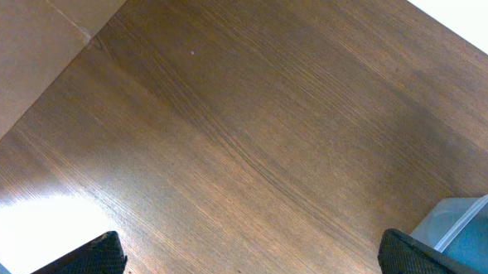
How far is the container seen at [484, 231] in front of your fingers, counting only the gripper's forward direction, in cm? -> 22 centimeters along the approach axis.
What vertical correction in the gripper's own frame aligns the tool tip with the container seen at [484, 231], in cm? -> It's 20 centimeters down.
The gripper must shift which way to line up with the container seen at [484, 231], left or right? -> The container seen at [484, 231]? right.
